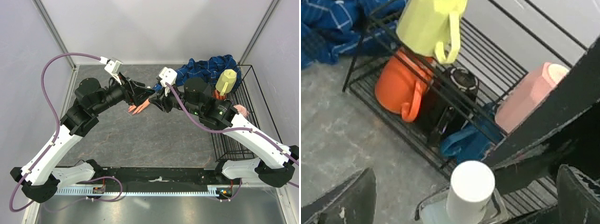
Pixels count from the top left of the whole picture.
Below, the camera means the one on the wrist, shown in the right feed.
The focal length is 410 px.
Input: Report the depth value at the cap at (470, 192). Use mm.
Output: 138 mm
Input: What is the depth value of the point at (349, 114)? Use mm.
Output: 683 mm
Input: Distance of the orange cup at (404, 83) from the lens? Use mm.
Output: 655 mm
